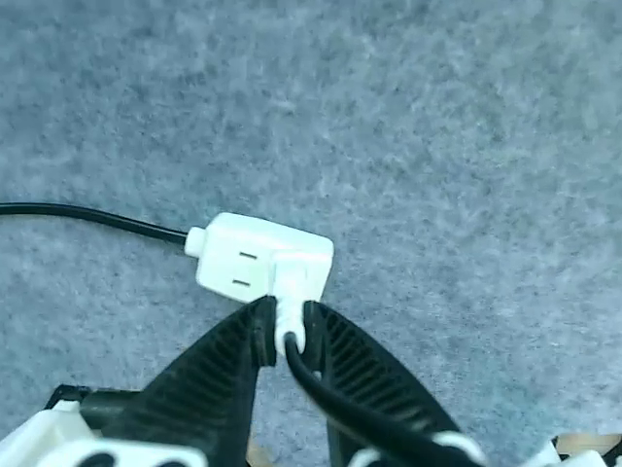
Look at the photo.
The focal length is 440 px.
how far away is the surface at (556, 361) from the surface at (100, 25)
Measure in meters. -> 0.220 m
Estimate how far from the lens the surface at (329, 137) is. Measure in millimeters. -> 163 mm
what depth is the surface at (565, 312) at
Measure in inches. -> 6.9 in
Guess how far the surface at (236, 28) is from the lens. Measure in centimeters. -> 15.4 cm
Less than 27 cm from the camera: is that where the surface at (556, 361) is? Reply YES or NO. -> YES
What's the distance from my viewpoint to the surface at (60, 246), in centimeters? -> 19.2 cm
